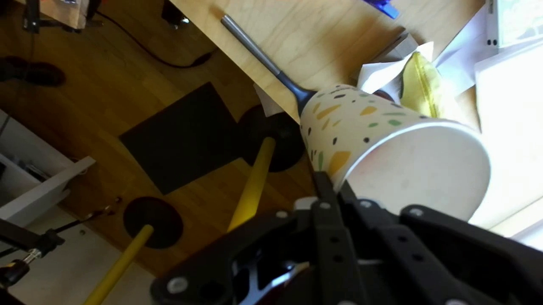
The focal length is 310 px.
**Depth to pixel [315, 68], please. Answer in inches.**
26.2 in

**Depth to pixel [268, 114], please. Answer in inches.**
56.7 in

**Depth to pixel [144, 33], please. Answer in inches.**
54.7 in

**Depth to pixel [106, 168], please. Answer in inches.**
67.3 in

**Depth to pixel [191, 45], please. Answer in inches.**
54.8 in

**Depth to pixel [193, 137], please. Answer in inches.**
62.0 in

